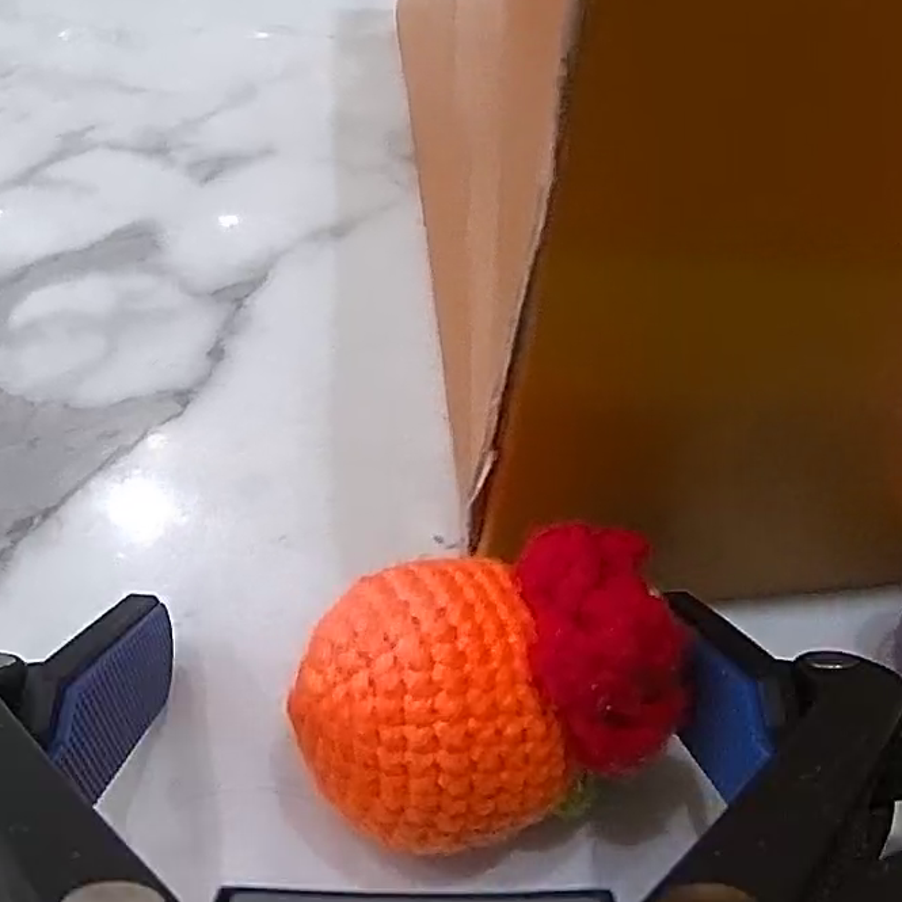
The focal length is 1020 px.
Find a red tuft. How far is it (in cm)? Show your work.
Pixel: (608, 657)
Edge pixels: (531, 673), (670, 614)
Apparent size = sqrt((670 - 531)^2 + (673 - 614)^2) = 151 px
True size ≈ 1.7 cm
Depth = focal length * true size / apparent size = 1020 * 1.7 / 151 = 11.5 cm
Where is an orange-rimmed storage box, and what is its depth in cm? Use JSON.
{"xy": [833, 271], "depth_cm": 11.4}
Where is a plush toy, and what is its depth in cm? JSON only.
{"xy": [464, 695], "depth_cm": 11.1}
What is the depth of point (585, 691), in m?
0.11
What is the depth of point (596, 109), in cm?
9.8
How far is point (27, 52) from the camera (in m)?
0.30
